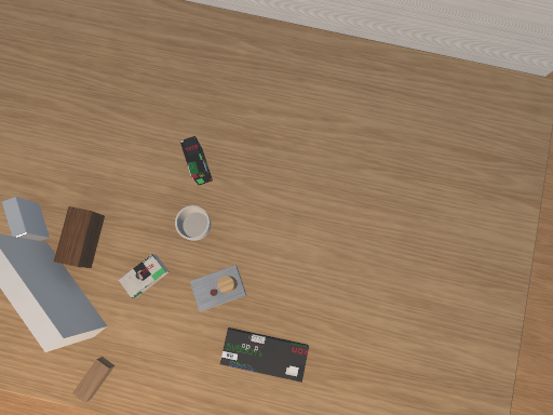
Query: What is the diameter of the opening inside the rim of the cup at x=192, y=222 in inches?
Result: 1.8 inches
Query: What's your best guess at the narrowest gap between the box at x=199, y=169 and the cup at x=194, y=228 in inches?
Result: 1.6 inches
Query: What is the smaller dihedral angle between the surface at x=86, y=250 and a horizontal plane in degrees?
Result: 89 degrees
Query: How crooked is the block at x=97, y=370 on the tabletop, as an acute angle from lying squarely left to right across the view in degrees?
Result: 56 degrees
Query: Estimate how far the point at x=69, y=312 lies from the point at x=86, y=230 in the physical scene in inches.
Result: 4.9 inches
